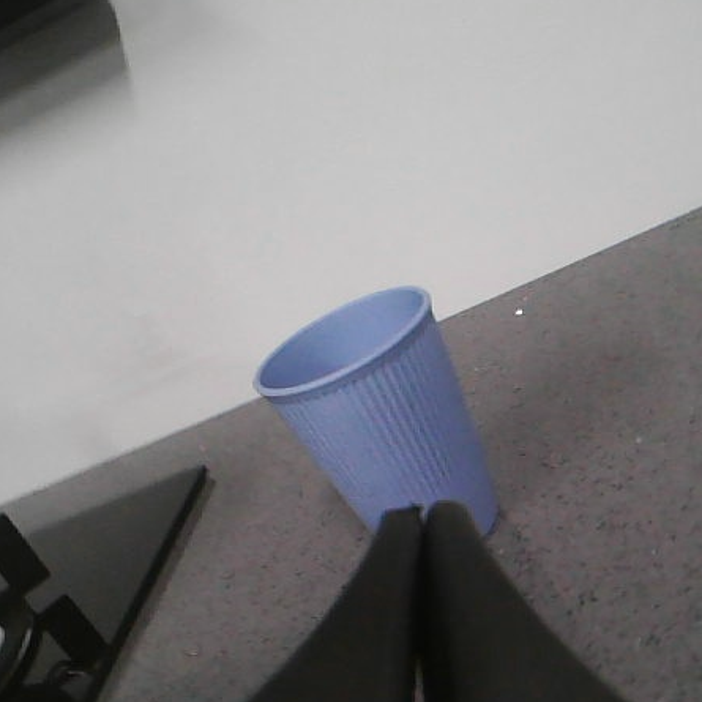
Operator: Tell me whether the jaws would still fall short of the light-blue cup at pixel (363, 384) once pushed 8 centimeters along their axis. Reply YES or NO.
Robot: YES
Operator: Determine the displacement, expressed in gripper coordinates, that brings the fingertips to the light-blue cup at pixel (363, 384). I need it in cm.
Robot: left by 2.3 centimeters, down by 4.1 centimeters, forward by 16.8 centimeters
